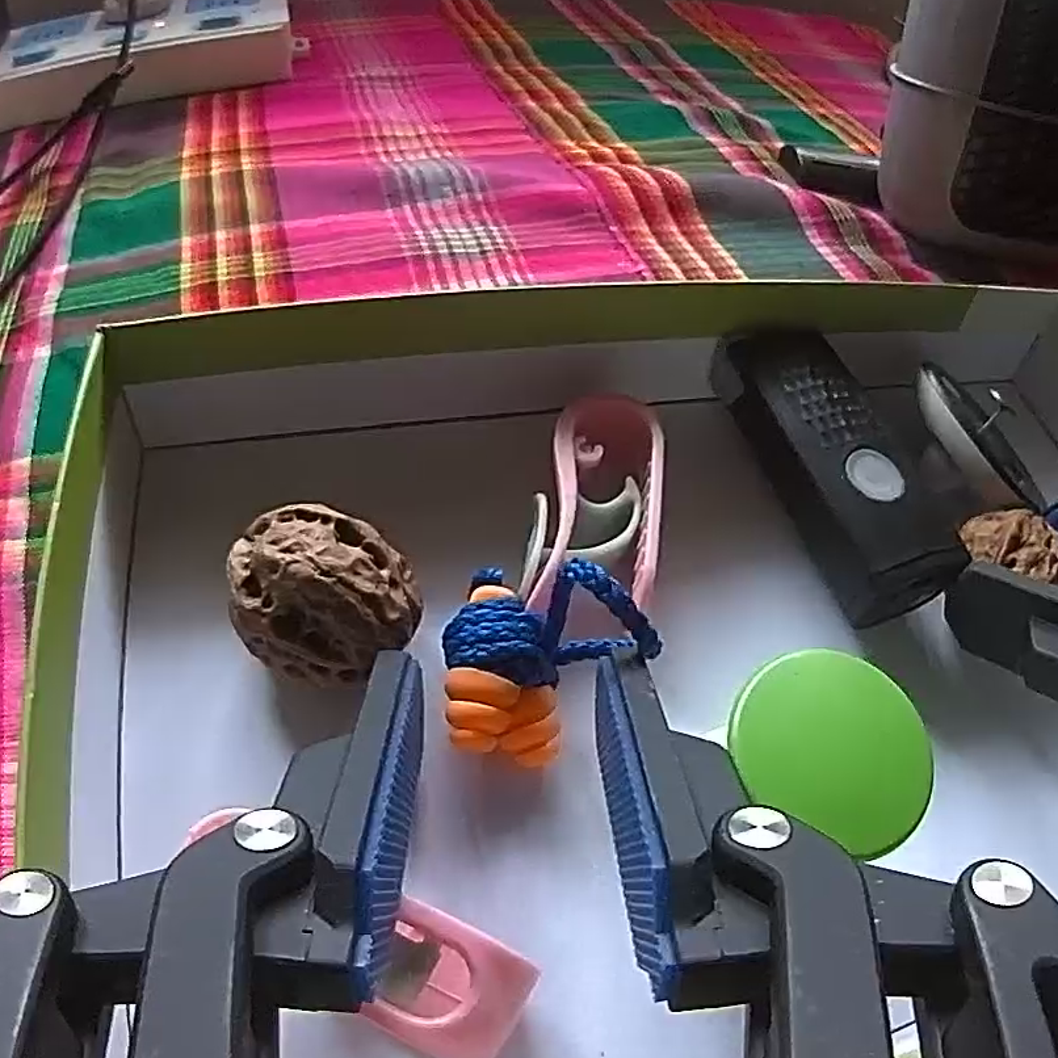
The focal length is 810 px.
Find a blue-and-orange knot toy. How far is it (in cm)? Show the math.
Location: (503, 651)
Opposite edges: (450, 733), (607, 572)
Span in pixels = √((607 − 450)² + (733 − 572)²) = 225 px
Actual span ≈ 3.5 cm
Depth = focal length × actual span / span in pixels = 810 × 3.5 / 225 = 12.6 cm
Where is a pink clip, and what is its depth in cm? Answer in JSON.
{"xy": [466, 1007], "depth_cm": 8.5}
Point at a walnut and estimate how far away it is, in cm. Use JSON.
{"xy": [1014, 538], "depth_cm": 14.3}
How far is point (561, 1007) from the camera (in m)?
0.102
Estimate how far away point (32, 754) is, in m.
0.087
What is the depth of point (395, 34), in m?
0.345
